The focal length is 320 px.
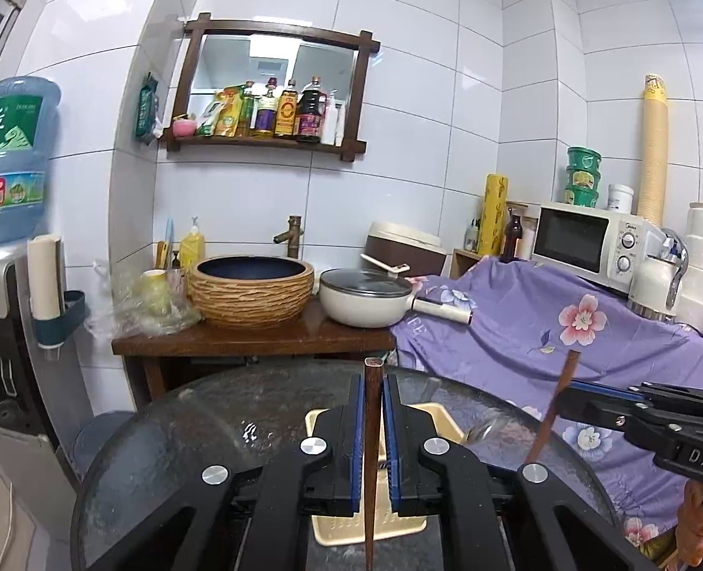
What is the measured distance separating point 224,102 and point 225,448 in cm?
103.7

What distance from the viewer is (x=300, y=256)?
1.23m

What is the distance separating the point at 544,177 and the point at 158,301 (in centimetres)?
146.3

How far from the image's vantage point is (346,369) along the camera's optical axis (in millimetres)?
701

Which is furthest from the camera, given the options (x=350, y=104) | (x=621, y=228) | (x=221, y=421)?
(x=350, y=104)

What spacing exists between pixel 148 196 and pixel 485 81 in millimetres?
1568

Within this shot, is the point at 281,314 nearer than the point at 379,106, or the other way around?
the point at 281,314

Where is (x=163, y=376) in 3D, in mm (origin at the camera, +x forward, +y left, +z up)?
(747, 518, -242)

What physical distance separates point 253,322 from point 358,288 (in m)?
0.30

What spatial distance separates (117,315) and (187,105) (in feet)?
2.51

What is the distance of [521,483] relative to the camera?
2.34 inches

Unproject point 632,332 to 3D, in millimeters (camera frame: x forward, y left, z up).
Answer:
(605, -747, -116)

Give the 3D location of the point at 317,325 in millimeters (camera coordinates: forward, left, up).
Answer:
(919, 98, -115)

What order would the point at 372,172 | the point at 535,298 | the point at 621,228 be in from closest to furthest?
the point at 621,228 → the point at 535,298 → the point at 372,172

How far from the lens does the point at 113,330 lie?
26.30 inches

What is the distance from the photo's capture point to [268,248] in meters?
1.19

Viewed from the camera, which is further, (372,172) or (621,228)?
(372,172)

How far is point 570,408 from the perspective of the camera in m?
0.13

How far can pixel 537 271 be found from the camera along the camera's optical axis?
3.293ft

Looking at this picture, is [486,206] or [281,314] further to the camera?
[486,206]

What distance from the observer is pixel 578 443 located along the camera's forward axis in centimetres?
57.9

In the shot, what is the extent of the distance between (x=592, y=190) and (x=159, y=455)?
142.8 cm

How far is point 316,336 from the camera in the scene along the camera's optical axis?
84.6 centimetres
